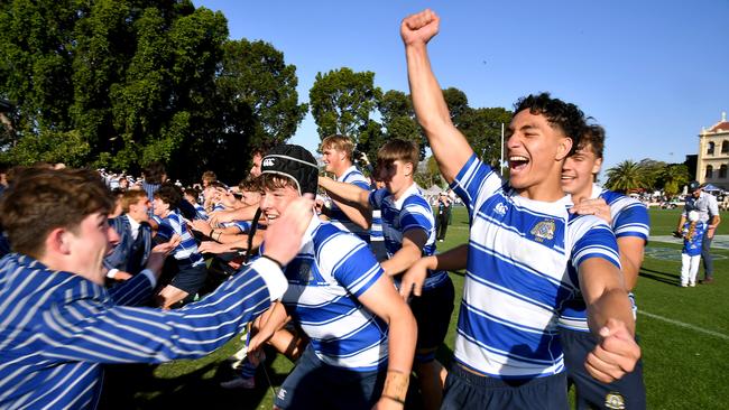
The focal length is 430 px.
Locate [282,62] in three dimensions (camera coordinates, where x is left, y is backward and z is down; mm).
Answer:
(8153, -42875, -14142)

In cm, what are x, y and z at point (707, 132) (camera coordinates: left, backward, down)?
(-6056, -7662, -1279)

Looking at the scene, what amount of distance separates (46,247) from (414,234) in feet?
7.68

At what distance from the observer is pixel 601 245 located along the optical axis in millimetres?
1694

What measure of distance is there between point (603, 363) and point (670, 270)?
13.0 m

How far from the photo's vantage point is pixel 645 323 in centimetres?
698

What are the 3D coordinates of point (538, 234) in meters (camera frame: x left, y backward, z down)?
(-0.76, -1.88, 0.13)

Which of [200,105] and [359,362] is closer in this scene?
[359,362]

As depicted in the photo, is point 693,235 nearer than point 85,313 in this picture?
No

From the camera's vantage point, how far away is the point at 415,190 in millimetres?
4055

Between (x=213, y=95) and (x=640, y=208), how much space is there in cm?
3307

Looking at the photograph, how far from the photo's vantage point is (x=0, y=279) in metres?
1.52

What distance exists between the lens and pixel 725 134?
74375 mm

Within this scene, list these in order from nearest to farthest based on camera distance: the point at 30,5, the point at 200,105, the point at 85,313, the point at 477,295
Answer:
1. the point at 85,313
2. the point at 477,295
3. the point at 30,5
4. the point at 200,105

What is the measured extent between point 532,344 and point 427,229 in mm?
1744

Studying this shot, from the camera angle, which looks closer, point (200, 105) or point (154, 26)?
point (154, 26)

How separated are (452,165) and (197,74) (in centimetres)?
2543

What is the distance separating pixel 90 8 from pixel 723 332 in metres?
26.7

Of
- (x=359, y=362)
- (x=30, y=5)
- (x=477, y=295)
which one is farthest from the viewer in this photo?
(x=30, y=5)

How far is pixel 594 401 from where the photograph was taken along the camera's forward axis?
9.11 ft

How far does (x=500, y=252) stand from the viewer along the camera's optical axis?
6.46 ft

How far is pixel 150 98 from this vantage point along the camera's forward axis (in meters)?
21.5

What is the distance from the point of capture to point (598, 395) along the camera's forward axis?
2727 millimetres
